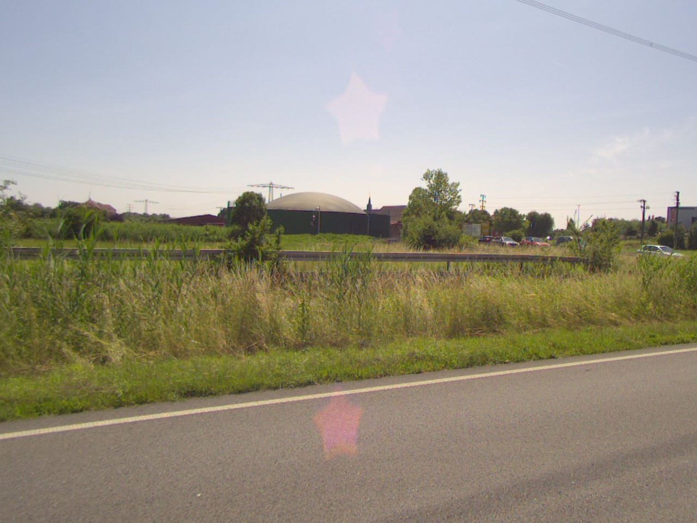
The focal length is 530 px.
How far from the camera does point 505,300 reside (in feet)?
36.4

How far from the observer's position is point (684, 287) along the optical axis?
14608mm

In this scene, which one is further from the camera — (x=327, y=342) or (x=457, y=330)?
(x=457, y=330)

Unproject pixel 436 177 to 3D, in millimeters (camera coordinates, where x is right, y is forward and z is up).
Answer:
(12784, 77053, 11762)

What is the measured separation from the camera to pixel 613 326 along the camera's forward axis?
941cm

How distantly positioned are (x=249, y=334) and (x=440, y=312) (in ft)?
11.6

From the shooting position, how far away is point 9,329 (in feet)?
23.5

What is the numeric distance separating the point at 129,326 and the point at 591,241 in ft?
73.9

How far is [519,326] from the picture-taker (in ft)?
33.6

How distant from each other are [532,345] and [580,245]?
20.9m

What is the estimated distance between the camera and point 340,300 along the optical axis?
383 inches

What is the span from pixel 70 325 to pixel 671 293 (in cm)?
1386

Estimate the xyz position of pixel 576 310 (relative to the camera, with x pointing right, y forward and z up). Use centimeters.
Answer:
(496, 1142, -103)

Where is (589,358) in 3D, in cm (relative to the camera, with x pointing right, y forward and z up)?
(341, 745, -132)

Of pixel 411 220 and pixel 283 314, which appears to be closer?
pixel 283 314

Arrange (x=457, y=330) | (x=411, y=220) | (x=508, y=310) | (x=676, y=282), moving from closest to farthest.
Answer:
(x=457, y=330) → (x=508, y=310) → (x=676, y=282) → (x=411, y=220)

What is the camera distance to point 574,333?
29.6 feet

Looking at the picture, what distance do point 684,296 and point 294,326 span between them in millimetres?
10892

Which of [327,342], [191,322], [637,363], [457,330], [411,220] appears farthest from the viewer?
[411,220]

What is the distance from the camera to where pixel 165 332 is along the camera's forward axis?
7234 mm

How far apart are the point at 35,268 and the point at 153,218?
74.5 meters

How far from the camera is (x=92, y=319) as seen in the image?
855cm

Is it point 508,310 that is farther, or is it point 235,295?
point 508,310
